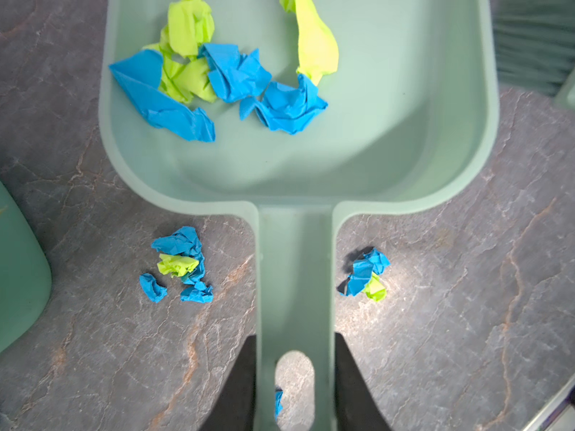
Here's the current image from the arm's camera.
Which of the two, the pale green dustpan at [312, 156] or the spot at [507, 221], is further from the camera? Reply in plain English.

Between the spot at [507, 221] and the pale green dustpan at [312, 156], the one that lies farther from the camera is the spot at [507, 221].

